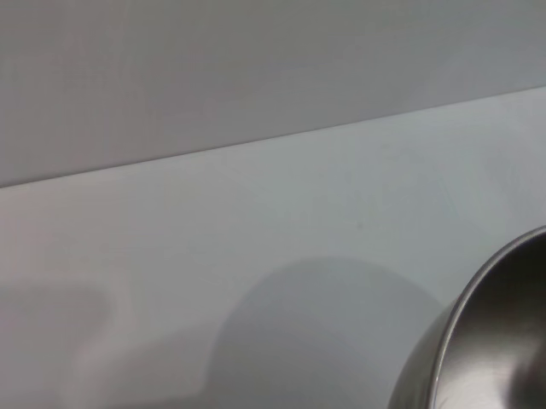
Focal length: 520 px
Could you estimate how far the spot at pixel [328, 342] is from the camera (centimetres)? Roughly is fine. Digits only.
37
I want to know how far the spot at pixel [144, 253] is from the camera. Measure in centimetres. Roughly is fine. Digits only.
36
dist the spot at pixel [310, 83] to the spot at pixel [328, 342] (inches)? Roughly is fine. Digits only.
8
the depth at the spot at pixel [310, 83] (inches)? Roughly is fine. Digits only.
16
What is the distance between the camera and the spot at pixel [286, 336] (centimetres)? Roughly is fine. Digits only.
36
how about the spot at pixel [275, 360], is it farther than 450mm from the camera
no
